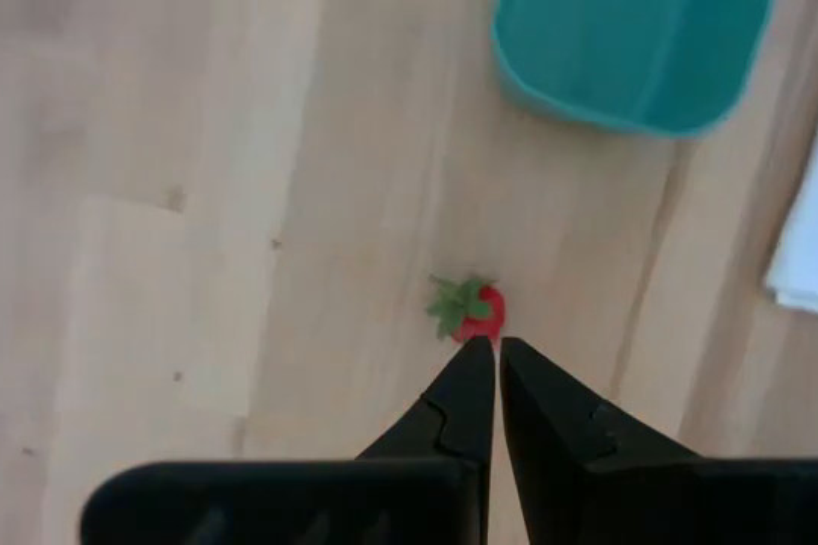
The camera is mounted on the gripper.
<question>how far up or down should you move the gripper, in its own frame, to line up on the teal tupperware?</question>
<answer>2.8in up.</answer>
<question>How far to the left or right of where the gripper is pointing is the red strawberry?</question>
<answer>Approximately 0.2in left.</answer>
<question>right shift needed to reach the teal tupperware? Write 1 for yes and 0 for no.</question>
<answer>1</answer>
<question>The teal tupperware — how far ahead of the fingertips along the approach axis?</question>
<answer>Approx. 6.3in.</answer>
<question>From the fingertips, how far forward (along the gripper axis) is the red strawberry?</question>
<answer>4.3in forward.</answer>
